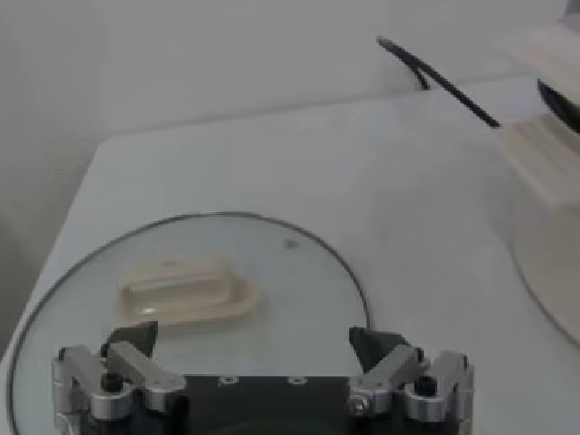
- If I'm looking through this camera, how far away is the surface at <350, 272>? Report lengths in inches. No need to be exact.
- About 16 in.
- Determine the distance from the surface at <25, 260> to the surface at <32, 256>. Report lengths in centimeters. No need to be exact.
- approx 2 cm
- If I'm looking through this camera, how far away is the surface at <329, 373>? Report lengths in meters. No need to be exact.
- I'd say 0.33 m.
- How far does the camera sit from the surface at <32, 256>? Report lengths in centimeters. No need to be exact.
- 74 cm.
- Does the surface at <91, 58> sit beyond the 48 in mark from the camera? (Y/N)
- N
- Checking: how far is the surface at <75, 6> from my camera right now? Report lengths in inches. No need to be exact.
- 21 in.
